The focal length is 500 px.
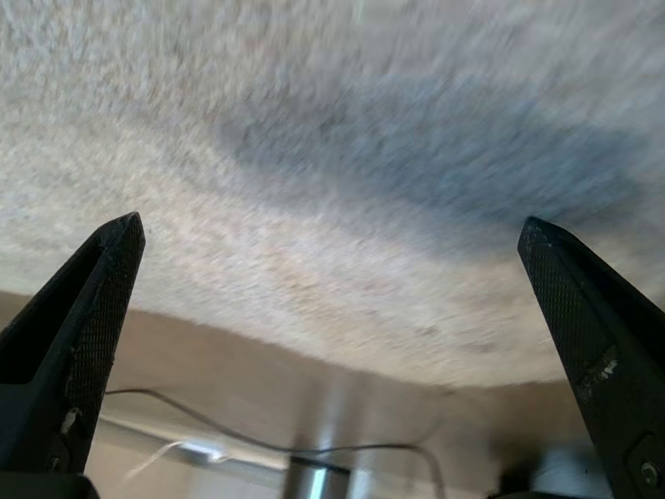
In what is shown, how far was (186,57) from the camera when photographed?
0.405 ft

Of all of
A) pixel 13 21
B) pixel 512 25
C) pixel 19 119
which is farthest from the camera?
pixel 19 119

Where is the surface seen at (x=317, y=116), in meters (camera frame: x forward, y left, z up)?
(0.131, 0.004, 0.035)

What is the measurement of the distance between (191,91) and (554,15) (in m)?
0.088

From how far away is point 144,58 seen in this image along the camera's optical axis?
128 millimetres

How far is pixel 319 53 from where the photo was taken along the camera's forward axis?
0.114 m

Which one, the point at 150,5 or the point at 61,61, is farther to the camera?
the point at 61,61

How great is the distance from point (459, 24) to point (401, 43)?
12 mm

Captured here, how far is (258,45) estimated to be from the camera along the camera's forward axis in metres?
0.115

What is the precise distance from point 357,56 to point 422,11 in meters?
0.017

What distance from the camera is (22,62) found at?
0.139 m

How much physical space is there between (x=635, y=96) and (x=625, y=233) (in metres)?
0.052

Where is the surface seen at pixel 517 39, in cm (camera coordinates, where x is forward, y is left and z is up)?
(10.5, -3.7, 4.3)

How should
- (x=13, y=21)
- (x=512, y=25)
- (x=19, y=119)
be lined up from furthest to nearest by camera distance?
1. (x=19, y=119)
2. (x=13, y=21)
3. (x=512, y=25)

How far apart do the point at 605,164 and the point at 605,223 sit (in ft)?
0.080

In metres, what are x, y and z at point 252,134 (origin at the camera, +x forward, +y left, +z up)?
(0.142, 0.023, 0.033)

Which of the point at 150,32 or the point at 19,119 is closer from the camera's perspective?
the point at 150,32

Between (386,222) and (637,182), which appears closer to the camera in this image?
(637,182)

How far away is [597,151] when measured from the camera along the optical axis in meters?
0.130

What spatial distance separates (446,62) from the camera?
11.1 centimetres

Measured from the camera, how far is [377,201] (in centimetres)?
16.1

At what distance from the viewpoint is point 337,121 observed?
13.2 cm

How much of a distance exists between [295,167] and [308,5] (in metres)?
0.052
